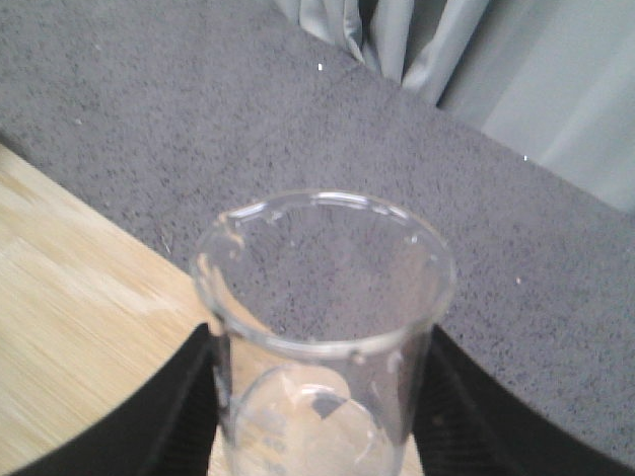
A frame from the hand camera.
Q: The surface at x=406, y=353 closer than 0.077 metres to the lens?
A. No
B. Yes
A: A
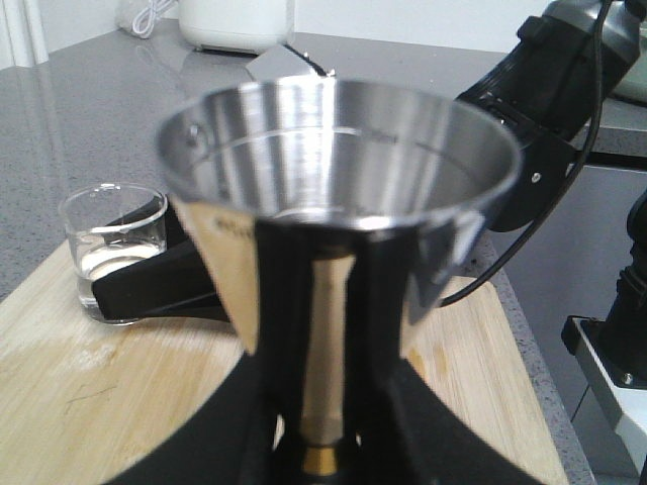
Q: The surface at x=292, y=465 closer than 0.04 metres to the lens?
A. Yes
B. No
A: B
